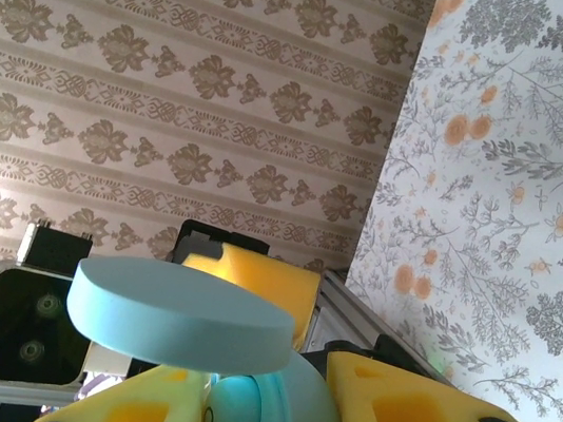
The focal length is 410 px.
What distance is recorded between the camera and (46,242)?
16.2 cm

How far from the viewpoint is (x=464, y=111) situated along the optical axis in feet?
1.710

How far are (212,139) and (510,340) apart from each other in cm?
48.8

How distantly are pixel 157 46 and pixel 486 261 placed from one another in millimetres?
530

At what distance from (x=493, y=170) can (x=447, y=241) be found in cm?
9.6

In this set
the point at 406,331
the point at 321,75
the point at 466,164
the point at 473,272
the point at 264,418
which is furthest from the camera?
the point at 321,75

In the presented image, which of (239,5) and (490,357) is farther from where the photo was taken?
(239,5)

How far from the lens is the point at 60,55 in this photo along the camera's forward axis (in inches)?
22.76

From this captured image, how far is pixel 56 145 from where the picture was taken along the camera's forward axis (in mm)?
603

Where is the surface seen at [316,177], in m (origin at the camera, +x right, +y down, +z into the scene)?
(0.061, -0.058, 0.728)

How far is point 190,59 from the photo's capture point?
24.77 inches

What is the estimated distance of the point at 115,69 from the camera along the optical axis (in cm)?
60.3

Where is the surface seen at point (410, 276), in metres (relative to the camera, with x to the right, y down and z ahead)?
(0.169, 0.086, 0.544)

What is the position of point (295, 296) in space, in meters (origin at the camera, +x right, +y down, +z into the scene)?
(0.004, 0.026, 0.124)

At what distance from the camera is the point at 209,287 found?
0.079 meters

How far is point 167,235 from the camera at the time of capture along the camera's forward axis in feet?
2.225

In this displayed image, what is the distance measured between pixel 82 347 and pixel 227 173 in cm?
53.8

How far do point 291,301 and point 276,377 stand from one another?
0.051 m

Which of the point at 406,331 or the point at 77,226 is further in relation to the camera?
the point at 77,226

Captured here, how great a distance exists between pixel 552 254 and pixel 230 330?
1.309 feet

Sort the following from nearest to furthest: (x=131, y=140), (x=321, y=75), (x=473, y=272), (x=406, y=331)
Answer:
1. (x=473, y=272)
2. (x=406, y=331)
3. (x=131, y=140)
4. (x=321, y=75)

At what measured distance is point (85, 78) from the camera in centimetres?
59.4
